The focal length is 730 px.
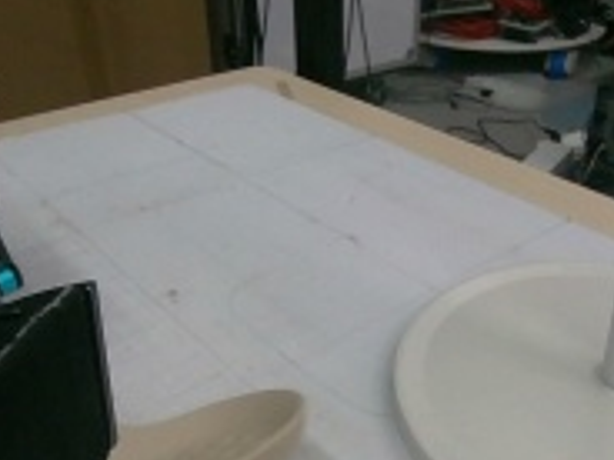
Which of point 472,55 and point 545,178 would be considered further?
point 472,55

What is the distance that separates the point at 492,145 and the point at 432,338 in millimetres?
2081

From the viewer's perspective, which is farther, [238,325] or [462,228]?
[462,228]

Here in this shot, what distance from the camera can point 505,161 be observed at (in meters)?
0.58

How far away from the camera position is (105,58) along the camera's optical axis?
2.11m

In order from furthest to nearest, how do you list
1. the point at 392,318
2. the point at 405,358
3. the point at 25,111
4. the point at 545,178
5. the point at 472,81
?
the point at 472,81
the point at 25,111
the point at 545,178
the point at 392,318
the point at 405,358

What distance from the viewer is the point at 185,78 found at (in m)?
2.27

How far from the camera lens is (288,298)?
40.8 cm

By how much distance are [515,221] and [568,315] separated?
129 mm

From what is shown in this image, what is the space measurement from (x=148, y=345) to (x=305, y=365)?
0.08m

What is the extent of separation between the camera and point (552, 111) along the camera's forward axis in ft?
8.45

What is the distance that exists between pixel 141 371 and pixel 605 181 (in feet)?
5.31

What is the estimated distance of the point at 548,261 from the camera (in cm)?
42.8

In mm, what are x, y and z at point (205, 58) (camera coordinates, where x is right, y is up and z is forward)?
(-306, 525, 2303)

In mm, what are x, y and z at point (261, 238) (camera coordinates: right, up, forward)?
(-28, -6, 470)

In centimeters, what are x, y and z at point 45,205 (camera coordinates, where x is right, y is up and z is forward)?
(-18.3, 1.7, 53.0)

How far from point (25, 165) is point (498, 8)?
2.80 m

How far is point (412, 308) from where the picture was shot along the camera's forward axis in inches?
15.44

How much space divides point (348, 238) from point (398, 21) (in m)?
2.61

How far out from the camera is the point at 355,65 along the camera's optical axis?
9.209 feet

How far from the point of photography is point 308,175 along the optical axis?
1.824 ft

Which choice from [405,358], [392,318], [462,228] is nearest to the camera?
[405,358]

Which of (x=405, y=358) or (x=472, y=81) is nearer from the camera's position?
(x=405, y=358)
